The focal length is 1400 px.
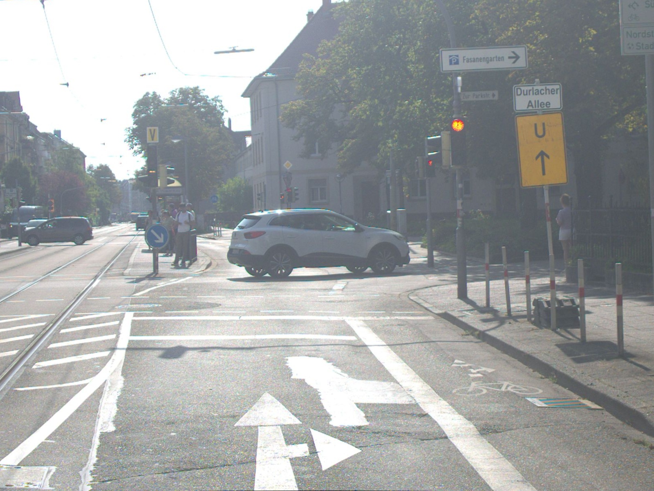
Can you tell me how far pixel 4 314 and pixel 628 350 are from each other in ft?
37.6

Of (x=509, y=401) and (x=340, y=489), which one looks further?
(x=509, y=401)

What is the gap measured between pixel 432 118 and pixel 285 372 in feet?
102

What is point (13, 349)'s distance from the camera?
15893mm

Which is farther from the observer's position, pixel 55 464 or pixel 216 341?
pixel 216 341

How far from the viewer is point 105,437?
9952mm

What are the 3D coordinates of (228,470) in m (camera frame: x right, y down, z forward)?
(-0.61, 1.38, 8.66)

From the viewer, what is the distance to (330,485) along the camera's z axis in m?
8.09

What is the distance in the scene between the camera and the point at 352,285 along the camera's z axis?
2904 cm

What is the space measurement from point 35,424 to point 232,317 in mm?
10229

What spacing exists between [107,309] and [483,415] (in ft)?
40.5

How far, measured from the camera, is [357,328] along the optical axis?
18.6m

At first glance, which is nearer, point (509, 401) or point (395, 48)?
point (509, 401)

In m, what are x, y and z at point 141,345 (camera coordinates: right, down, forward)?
(-2.19, 1.17, 16.47)

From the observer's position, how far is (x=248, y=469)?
28.3 ft

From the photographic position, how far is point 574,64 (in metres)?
29.7

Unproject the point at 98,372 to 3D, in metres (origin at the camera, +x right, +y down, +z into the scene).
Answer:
(-2.22, 1.23, 13.58)

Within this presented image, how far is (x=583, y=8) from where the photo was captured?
30.0m

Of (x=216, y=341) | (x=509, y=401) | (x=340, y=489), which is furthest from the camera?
(x=216, y=341)

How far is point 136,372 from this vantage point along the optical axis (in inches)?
539

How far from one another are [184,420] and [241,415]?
498mm

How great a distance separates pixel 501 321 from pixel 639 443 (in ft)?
28.8

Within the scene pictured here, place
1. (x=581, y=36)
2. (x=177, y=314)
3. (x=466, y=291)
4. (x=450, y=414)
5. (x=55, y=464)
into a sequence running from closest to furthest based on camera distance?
(x=55, y=464) < (x=450, y=414) < (x=177, y=314) < (x=466, y=291) < (x=581, y=36)
